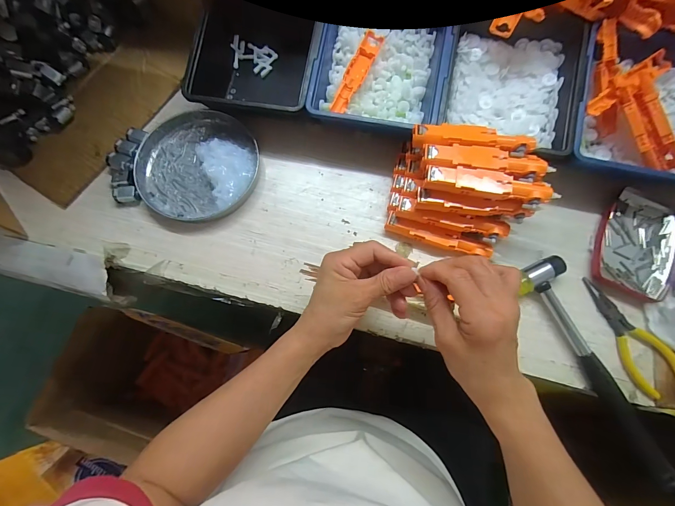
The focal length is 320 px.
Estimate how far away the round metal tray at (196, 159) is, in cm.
38.7
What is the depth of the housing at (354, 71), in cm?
37.3
